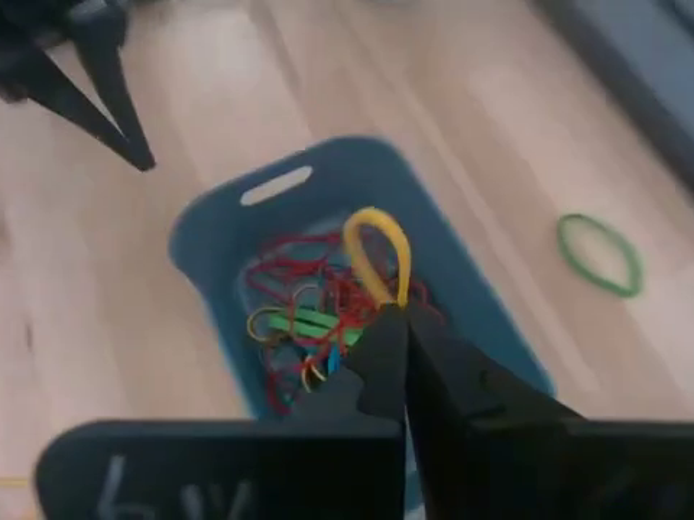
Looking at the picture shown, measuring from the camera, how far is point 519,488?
0.048 meters

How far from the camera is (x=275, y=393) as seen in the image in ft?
0.950

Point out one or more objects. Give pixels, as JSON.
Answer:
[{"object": "yellow rubber band", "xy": [378, 249]}]

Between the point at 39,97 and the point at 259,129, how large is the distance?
0.168m

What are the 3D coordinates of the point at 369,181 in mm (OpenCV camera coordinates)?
(14, -51, 305)

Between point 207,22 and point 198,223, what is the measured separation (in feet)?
0.810

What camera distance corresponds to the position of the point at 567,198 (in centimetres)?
35.6

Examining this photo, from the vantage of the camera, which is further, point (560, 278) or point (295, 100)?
point (295, 100)

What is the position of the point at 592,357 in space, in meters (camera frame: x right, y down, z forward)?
(0.163, 0.065, 0.311)

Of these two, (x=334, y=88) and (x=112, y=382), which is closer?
(x=112, y=382)

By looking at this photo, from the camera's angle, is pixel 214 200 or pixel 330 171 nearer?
pixel 214 200

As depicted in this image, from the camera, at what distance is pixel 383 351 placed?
3.16 inches

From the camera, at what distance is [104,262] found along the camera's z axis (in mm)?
332

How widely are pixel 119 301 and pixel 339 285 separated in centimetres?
15.1

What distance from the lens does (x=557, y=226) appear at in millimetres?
347

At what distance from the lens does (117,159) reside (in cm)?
36.5

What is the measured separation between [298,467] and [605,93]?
1.480ft

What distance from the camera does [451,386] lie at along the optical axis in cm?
6.9
